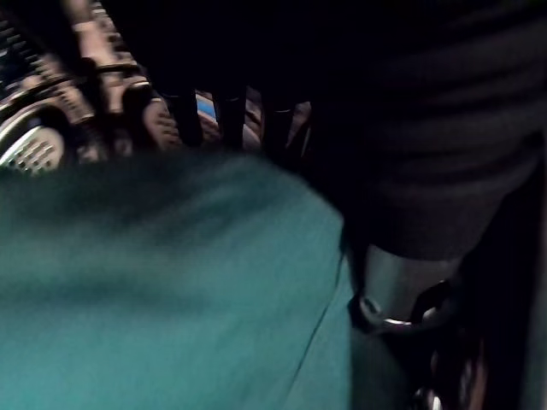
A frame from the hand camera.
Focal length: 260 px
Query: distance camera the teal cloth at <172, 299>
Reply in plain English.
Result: Its depth is about 0.076 m.
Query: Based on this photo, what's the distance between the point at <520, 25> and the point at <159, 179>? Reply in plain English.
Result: roughly 0.122 m
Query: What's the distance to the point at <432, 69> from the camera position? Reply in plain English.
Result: 0.088 m.
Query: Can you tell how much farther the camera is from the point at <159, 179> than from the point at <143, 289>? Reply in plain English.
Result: Something like 0.021 m.
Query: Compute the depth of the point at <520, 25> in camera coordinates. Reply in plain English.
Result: The depth is 0.072 m.
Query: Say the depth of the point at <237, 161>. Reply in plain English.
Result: Estimated at 0.098 m.
